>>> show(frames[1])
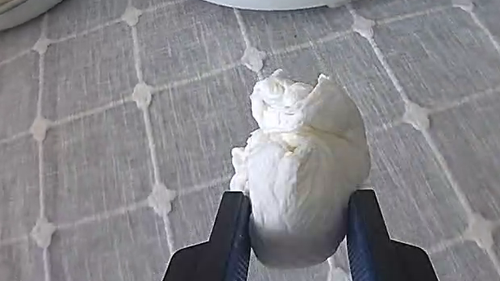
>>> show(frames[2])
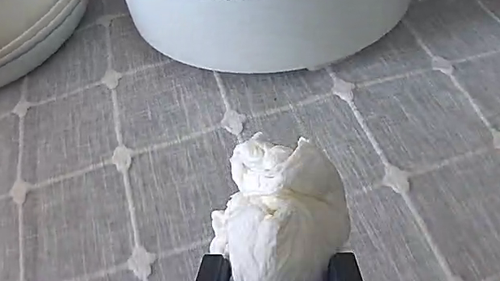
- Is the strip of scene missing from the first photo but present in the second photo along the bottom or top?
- Top
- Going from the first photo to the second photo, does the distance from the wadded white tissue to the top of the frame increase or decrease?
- Increase
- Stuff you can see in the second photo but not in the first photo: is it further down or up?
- Up
